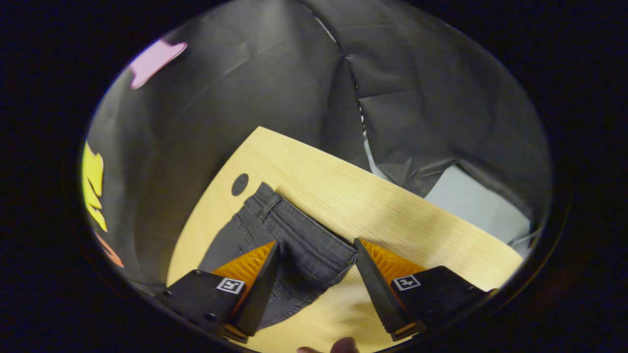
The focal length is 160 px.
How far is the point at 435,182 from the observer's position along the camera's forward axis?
722 mm

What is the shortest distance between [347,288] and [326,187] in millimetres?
127

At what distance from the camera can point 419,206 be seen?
0.121 metres

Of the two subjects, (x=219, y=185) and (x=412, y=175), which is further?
(x=412, y=175)

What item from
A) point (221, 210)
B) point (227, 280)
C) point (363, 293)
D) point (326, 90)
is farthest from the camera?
point (326, 90)

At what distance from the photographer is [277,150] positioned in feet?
0.882

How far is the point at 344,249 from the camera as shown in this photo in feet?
0.417

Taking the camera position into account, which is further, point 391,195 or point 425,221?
point 391,195

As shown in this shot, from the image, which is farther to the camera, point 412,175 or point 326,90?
point 412,175

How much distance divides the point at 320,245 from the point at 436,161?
36.04 inches

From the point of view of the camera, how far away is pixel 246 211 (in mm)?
211

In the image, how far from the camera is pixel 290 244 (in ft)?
0.498

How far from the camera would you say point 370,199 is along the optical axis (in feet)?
0.489

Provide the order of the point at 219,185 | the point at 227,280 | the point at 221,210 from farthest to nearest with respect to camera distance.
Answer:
the point at 219,185
the point at 221,210
the point at 227,280

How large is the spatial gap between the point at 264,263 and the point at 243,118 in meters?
0.404

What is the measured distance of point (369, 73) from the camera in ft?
1.331

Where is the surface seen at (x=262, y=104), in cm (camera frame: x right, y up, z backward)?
(-14.4, 23.8, -36.8)

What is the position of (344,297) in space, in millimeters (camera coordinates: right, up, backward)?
(28, -126, -107)

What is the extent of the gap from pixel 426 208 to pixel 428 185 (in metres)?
0.833

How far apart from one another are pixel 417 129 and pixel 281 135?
624 millimetres

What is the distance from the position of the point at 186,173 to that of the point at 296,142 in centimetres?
33.1

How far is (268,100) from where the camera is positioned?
1.207 ft

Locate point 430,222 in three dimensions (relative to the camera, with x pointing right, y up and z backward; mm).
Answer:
(104, -43, -109)
